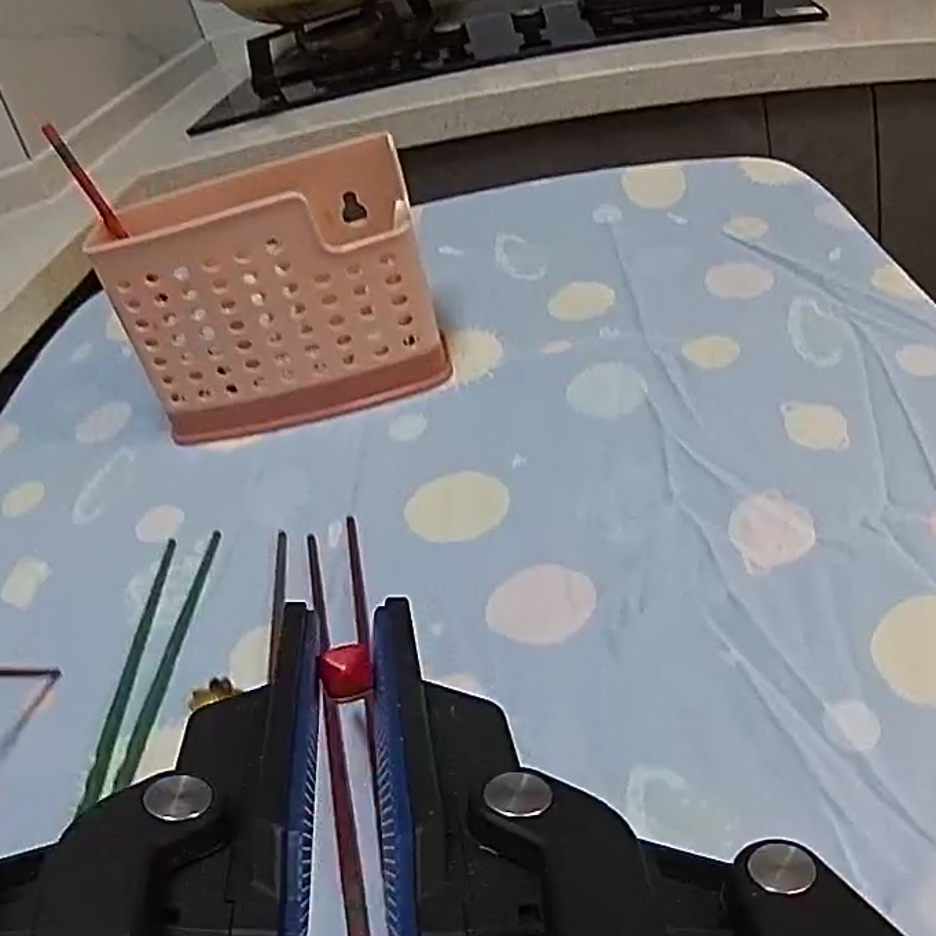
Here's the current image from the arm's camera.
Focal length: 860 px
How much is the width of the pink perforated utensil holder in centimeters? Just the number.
17.9
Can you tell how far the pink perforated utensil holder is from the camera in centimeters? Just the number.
47.9
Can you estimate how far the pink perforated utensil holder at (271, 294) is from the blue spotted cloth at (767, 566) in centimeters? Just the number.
29.9
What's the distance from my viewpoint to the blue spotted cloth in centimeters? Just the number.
33.3
